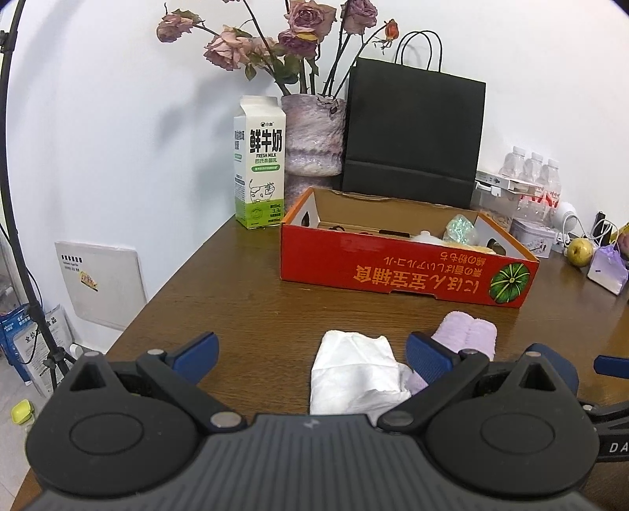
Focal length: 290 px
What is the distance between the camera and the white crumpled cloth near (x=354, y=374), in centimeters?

20.0 centimeters

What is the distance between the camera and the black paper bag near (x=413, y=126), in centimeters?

46.6 centimeters

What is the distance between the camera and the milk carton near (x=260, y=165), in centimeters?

46.6 centimeters

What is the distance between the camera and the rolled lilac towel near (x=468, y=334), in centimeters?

20.8 centimeters

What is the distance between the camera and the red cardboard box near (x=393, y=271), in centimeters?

32.2 centimeters

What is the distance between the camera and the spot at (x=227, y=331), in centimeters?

26.0 centimeters

